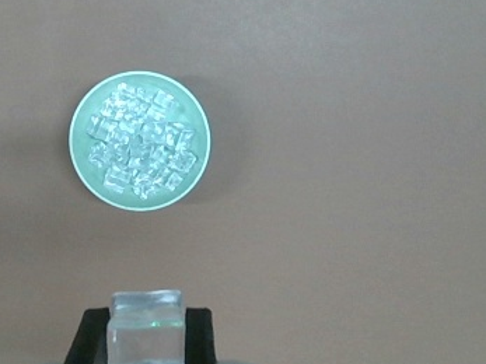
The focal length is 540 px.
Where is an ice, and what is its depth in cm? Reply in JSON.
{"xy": [146, 326], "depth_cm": 14.0}
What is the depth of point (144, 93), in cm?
54.4
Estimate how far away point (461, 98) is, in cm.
56.3
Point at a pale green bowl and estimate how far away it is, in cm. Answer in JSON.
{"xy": [186, 111], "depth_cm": 54.6}
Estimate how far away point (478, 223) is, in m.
0.582
